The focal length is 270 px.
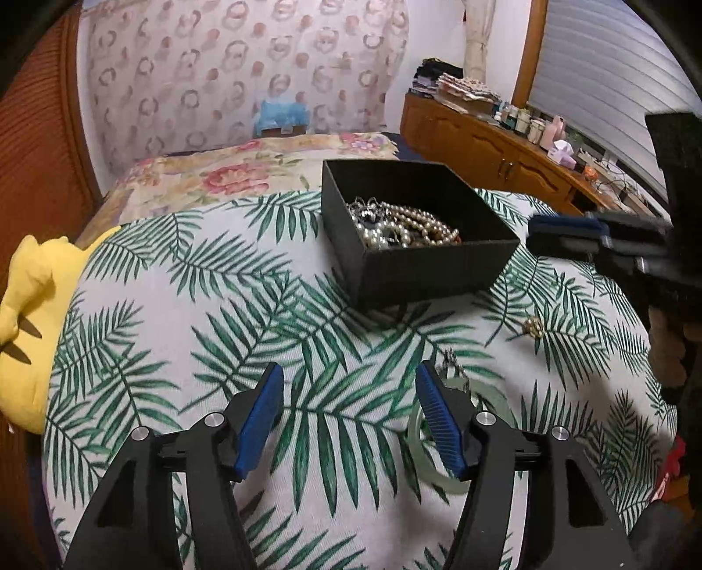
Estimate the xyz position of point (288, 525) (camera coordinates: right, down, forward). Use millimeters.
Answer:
(-32, 115, 98)

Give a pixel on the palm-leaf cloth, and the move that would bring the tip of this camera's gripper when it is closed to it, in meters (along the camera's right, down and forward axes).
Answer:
(184, 316), offset (-0.119, -0.022, 0.038)

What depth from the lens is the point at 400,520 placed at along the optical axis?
0.105 metres

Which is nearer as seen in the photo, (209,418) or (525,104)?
(209,418)

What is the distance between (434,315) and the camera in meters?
0.192

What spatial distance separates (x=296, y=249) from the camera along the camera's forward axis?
0.725 ft

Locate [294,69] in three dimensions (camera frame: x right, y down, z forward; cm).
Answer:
(-39.0, -158.2, 133.0)

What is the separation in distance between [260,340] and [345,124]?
6.806 feet

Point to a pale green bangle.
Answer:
[415, 447]

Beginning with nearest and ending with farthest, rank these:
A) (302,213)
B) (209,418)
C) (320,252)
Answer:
1. (209,418)
2. (320,252)
3. (302,213)

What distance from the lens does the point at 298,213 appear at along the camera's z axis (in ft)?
0.830

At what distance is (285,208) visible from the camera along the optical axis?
0.840 ft

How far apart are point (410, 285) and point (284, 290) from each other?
0.089 meters

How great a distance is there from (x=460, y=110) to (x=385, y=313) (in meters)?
1.754

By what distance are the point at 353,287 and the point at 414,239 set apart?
85 millimetres

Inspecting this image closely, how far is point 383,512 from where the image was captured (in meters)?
0.108

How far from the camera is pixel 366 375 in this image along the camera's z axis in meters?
0.159

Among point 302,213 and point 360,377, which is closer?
point 360,377

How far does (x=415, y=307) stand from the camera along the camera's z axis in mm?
195

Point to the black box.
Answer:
(421, 259)

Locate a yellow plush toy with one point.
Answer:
(26,325)
